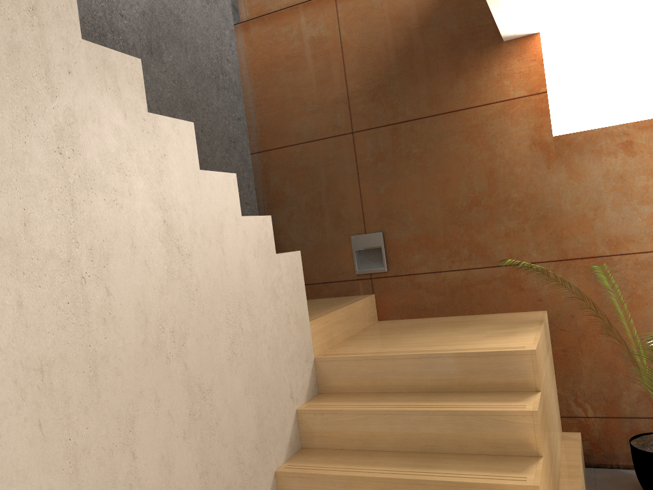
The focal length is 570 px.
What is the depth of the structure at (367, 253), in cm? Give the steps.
Edge pixels: (366, 233), (371, 273)
Real span ≈ 26.5 cm
Apparent span = √((371 - 366)² + (273 - 233)²) = 40 px
Distance from the camera = focal length × real span / apparent span = 570 × 26.5 / 40 = 377.6 cm
